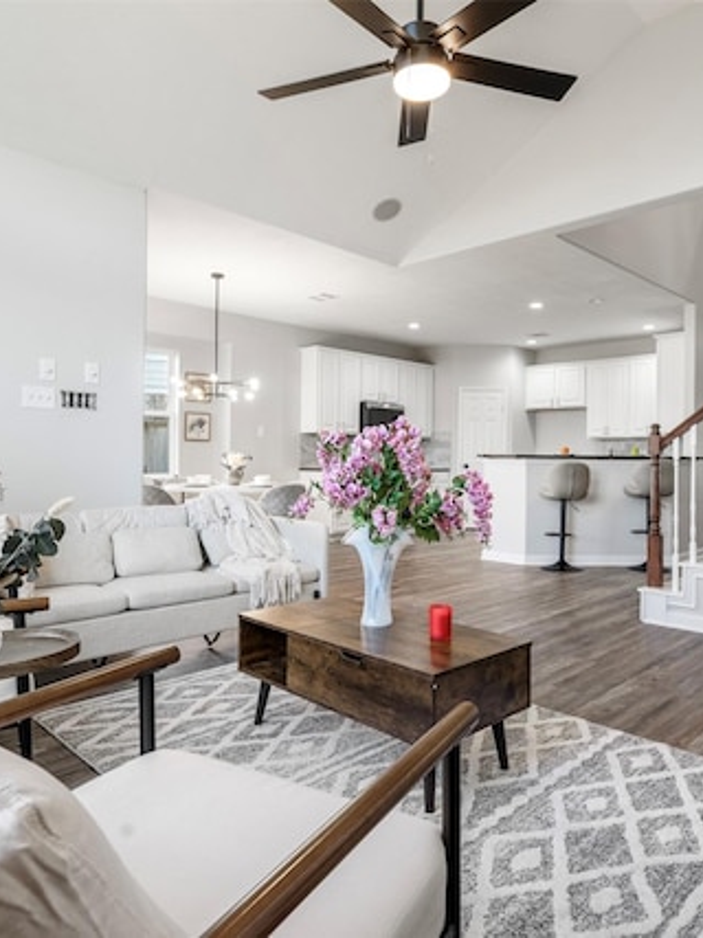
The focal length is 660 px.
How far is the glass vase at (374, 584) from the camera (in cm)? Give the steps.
Endpoints: (377, 542), (366, 628)
Real size ≈ 30.9 cm
Size in the image = sqrt((377 - 366)^2 + (628 - 542)^2) = 87 px
Distance from the camera = focal length * real size / size in the image = 660 * 30.9 / 87 = 234.4 cm
